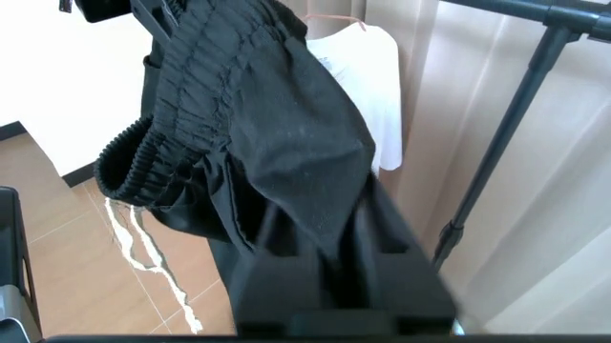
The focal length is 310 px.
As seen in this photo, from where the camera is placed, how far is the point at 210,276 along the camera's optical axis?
1.304 meters

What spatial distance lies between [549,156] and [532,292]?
451mm

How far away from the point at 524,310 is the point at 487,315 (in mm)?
162

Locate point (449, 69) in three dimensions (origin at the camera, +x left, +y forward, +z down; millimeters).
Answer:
(-339, 714, -243)

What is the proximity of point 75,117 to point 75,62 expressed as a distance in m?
0.284

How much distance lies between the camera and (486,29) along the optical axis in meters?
0.611

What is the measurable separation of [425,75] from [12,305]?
86.5 cm

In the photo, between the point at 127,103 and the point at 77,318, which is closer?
the point at 77,318

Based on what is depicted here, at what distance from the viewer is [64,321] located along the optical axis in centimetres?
115.2

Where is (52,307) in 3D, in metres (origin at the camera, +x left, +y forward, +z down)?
(0.997, 1.188, 0.532)

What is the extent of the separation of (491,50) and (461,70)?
74mm

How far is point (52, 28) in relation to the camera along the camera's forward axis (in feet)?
4.384

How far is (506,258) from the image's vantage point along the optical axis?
2.841 ft

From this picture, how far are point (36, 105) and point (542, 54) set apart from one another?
1909mm

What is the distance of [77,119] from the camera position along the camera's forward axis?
1.574m

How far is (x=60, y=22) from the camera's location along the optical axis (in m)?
1.340

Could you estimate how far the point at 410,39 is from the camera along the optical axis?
0.747m

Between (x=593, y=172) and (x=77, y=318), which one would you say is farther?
(x=77, y=318)

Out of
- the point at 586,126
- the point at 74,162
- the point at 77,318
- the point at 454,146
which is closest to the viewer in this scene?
the point at 586,126

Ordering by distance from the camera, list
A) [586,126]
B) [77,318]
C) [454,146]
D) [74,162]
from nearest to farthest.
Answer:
1. [586,126]
2. [454,146]
3. [77,318]
4. [74,162]

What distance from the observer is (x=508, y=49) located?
598mm

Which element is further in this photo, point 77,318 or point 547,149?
point 77,318

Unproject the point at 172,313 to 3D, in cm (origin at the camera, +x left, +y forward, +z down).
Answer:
(51.7, 118.5, 55.3)
